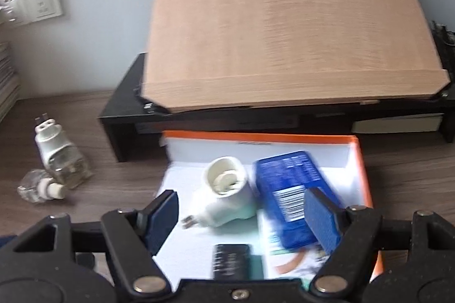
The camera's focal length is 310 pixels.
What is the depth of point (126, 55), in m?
0.558
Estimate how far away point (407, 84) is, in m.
0.334
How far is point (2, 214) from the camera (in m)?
0.329
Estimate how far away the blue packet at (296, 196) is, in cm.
27.9
